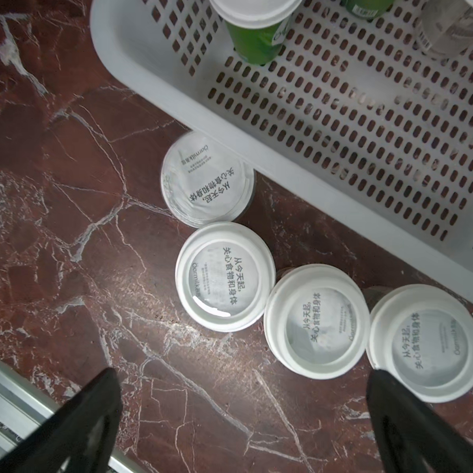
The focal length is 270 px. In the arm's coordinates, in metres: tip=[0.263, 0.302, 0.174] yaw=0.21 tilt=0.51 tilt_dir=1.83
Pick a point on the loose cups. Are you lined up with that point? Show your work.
Loose cups: pixel (224, 277)
Going straight down, the gripper lands at: (246, 319)
Error right in the picture: about -0.016 m
Error up in the picture: about 0.024 m
Picture right, in the arm's axes = (cos(yaw), sin(yaw)) = (cos(0.21), sin(0.21)) = (0.978, 0.208)
Picture up, in the arm's axes = (-sin(yaw), cos(yaw)) = (-0.208, 0.978)
Move = error right * picture right + error up * picture up = -0.016 * (0.978, 0.208) + 0.024 * (-0.208, 0.978) = (-0.021, 0.020) m
Target = tip + move = (0.263, 0.302) + (-0.021, 0.020) = (0.242, 0.322) m
Distance to move = sqrt((-0.021)^2 + 0.020^2) = 0.029 m
Lined up (within 0.02 m)? 0.029 >= 0.02, so no
